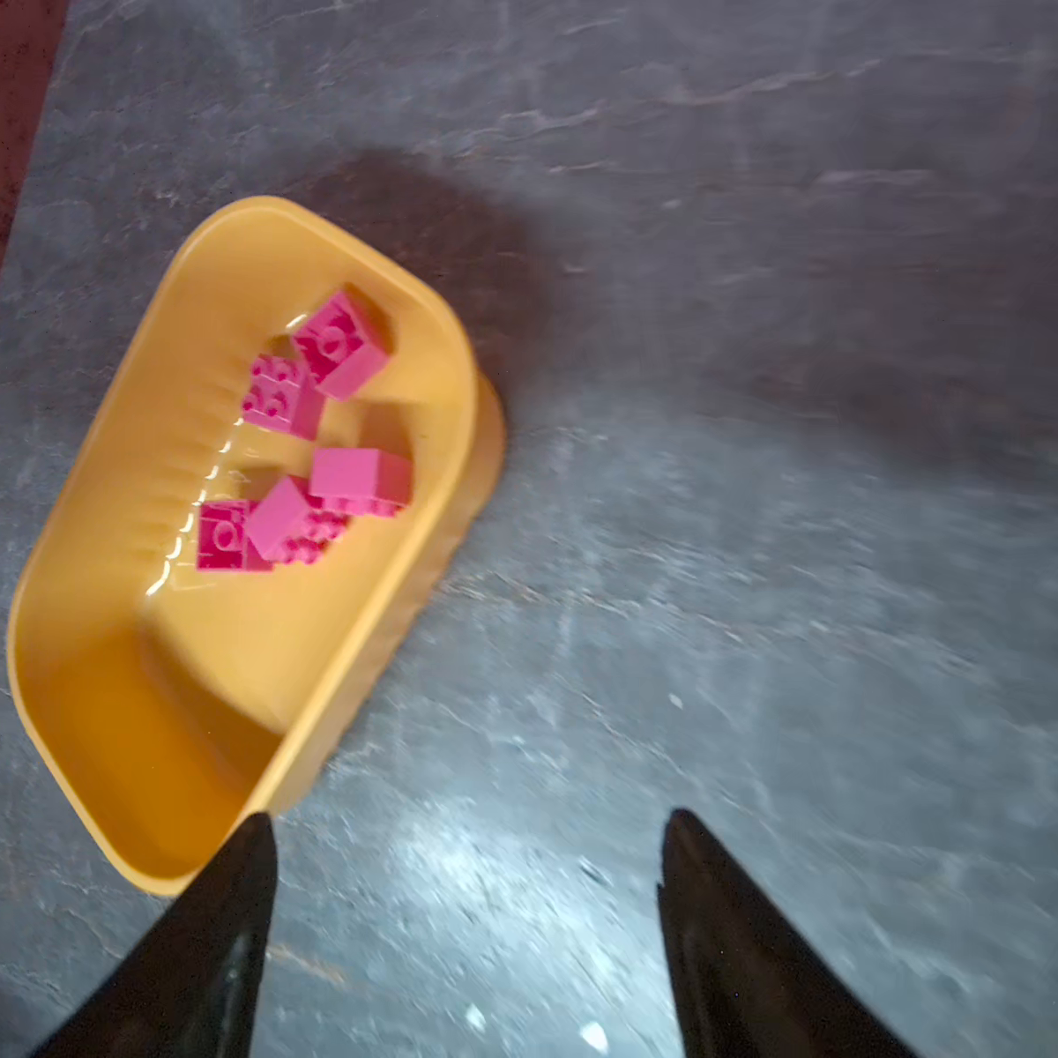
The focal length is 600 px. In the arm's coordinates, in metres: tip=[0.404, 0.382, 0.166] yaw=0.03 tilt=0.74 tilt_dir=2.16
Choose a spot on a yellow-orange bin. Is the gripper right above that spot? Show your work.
Yellow-orange bin: at (190, 685)
Where the gripper would land: (621, 705)
Error right in the picture ≈ -0.220 m
Error up in the picture ≈ -0.004 m
Picture right, in the arm's axes = (cos(yaw), sin(yaw)) = (cos(0.03), sin(0.03)) = (1.000, 0.030)
Picture up, in the arm's axes = (-sin(yaw), cos(yaw)) = (-0.030, 1.000)
Move = error right * picture right + error up * picture up = -0.220 * (1.000, 0.030) + (-0.004) * (-0.030, 1.000) = (-0.220, -0.011) m
Target = tip + move = (0.404, 0.382) + (-0.220, -0.011) = (0.184, 0.371) m
Length of the move = sqrt((-0.220)^2 + (-0.011)^2) = 0.220 m
Lined up (within 0.02 m)? 0.220 >= 0.02, so no
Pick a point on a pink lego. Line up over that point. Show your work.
Pink lego: at (338, 346)
Where the gripper would land: (621, 705)
Error right in the picture ≈ -0.118 m
Error up in the picture ≈ 0.146 m
Picture right, in the arm's axes = (cos(yaw), sin(yaw)) = (cos(0.03), sin(0.03)) = (1.000, 0.030)
Picture up, in the arm's axes = (-sin(yaw), cos(yaw)) = (-0.030, 1.000)
Move = error right * picture right + error up * picture up = -0.118 * (1.000, 0.030) + 0.146 * (-0.030, 1.000) = (-0.122, 0.142) m
Target = tip + move = (0.404, 0.382) + (-0.122, 0.142) = (0.282, 0.524) m
Length of the move = sqrt((-0.122)^2 + 0.142^2) = 0.187 m
Lined up before moving (within 0.02 m)? 0.187 >= 0.02, so no
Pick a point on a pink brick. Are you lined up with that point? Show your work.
Pink brick: at (226, 548)
Where the gripper would land: (621, 705)
Error right in the picture ≈ -0.174 m
Error up in the picture ≈ 0.059 m
Picture right, in the arm's axes = (cos(yaw), sin(yaw)) = (cos(0.03), sin(0.03)) = (1.000, 0.030)
Picture up, in the arm's axes = (-sin(yaw), cos(yaw)) = (-0.030, 1.000)
Move = error right * picture right + error up * picture up = -0.174 * (1.000, 0.030) + 0.059 * (-0.030, 1.000) = (-0.176, 0.054) m
Target = tip + move = (0.404, 0.382) + (-0.176, 0.054) = (0.228, 0.436) m
Length of the move = sqrt((-0.176)^2 + 0.054^2) = 0.184 m
Lined up (within 0.02 m)? 0.184 >= 0.02, so no
